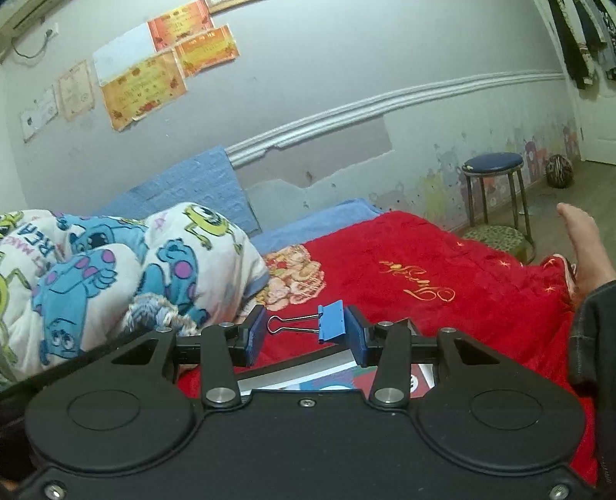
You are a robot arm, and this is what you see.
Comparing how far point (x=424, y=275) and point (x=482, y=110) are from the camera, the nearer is point (x=424, y=275).
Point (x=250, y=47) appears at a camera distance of 104 cm.
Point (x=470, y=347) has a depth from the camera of 7 cm.
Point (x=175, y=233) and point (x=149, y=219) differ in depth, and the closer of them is point (x=175, y=233).
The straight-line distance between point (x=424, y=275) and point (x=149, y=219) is 71 cm.
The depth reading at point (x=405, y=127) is 127 cm.
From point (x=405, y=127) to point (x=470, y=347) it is 140 cm.
